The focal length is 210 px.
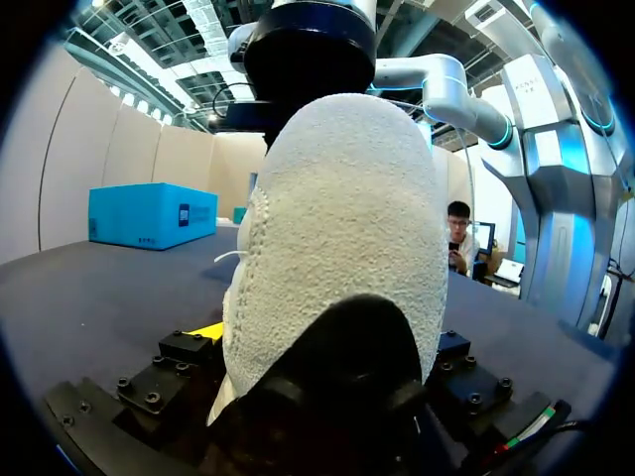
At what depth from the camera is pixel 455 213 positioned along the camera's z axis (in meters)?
1.282

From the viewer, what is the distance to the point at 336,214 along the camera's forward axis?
6.6 centimetres

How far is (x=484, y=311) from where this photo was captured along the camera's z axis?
191 millimetres

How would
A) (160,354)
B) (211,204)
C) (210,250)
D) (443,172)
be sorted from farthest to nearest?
(443,172) → (211,204) → (210,250) → (160,354)

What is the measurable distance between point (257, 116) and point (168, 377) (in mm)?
151

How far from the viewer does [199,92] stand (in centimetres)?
380.1

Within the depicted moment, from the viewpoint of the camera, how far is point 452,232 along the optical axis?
1367 millimetres

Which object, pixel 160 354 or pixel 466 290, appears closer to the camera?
pixel 160 354

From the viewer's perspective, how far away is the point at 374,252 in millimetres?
64

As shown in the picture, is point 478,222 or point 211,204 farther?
point 478,222

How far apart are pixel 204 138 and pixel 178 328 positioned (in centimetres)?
293.2

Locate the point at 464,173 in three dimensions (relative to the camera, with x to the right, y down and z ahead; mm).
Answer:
(2048, -960, 2242)

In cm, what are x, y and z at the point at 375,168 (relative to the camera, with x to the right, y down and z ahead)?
(2.1, -2.6, 6.9)

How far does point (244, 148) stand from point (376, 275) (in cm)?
278.2

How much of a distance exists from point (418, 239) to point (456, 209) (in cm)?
158.7

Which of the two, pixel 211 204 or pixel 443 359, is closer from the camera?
pixel 443 359

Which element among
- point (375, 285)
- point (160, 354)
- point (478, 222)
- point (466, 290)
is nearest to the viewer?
point (375, 285)

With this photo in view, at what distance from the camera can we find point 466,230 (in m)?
1.405

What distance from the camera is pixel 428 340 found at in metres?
0.062

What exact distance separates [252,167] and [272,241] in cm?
264.1

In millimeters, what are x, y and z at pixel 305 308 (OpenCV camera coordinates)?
(-3, 20, 62)

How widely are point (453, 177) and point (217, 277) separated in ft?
9.476

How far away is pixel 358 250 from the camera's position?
0.064m
